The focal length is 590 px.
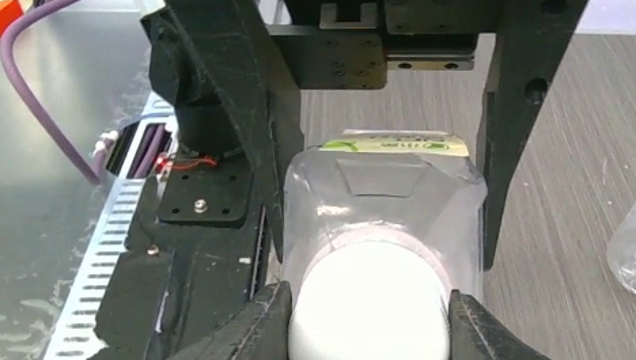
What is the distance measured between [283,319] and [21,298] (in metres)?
0.368

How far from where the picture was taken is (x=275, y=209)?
0.765 ft

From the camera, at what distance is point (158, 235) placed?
0.473 m

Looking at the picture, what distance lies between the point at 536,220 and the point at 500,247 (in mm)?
46

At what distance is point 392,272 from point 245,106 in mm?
100

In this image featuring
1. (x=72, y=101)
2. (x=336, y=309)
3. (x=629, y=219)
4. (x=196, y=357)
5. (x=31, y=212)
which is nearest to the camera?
(x=196, y=357)

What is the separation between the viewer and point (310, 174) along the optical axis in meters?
0.191

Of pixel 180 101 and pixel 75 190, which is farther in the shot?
pixel 75 190

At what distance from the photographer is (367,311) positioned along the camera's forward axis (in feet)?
0.429

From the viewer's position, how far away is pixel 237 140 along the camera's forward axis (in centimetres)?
51.7

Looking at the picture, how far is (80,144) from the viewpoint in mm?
566

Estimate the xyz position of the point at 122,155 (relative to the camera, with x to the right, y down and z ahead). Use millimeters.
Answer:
(-173, -20, 554)

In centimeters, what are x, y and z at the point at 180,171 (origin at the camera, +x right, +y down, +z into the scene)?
(-11.5, -0.5, 51.9)

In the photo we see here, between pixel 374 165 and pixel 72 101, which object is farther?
pixel 72 101

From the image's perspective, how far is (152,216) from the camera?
0.489 meters

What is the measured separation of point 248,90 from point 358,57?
51 millimetres

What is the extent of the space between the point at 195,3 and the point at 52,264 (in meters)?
0.341

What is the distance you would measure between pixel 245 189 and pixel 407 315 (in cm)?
37.9

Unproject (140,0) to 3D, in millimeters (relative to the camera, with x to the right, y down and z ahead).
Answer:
(-124, -126, 446)

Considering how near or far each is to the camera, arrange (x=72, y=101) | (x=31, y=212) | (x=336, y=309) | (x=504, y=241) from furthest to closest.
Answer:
1. (x=72, y=101)
2. (x=31, y=212)
3. (x=504, y=241)
4. (x=336, y=309)

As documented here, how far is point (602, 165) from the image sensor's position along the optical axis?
20.48 inches

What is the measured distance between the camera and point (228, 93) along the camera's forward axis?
0.210 meters

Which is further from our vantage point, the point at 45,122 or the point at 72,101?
the point at 72,101
